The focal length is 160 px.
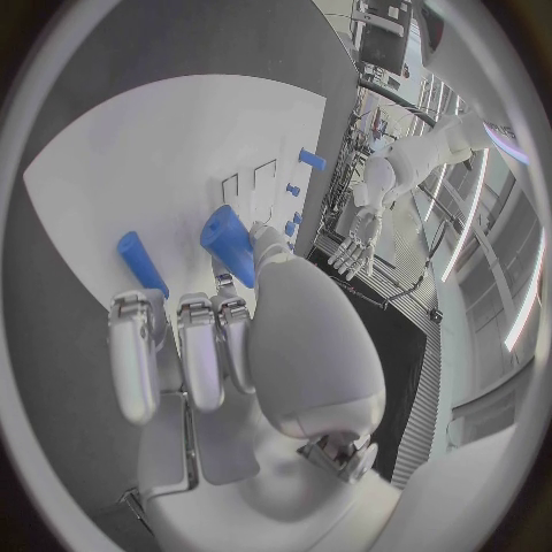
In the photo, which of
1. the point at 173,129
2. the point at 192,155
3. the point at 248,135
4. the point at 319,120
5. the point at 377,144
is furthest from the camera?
the point at 377,144

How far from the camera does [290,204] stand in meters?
0.28

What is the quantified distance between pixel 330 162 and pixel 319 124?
0.28 m

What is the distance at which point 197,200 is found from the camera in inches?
4.38

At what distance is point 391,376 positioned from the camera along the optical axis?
0.93 meters

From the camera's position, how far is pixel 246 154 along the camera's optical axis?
0.13 meters

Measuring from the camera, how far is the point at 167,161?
76 mm

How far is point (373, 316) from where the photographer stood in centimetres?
108.2

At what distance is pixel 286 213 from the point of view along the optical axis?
0.941 feet

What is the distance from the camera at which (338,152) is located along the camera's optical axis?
53.6cm

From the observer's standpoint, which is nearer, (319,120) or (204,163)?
(204,163)

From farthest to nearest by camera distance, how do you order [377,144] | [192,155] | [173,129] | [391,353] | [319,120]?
[391,353]
[377,144]
[319,120]
[192,155]
[173,129]

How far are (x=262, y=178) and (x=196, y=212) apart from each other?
0.09 m

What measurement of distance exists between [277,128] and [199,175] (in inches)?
4.35

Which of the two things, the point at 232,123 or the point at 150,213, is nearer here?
the point at 150,213

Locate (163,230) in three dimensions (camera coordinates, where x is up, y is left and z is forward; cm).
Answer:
(2.6, 7.8, 9.6)

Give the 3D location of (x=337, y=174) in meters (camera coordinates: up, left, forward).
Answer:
(0.396, -0.323, 0.656)

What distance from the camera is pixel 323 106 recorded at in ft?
0.74

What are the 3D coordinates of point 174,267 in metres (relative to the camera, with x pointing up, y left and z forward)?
(0.006, 0.083, 0.118)

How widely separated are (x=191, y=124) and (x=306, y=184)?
11.64 inches

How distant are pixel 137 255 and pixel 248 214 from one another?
5.04 inches

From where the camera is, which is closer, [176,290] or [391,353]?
[176,290]

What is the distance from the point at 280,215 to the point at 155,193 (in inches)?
8.19
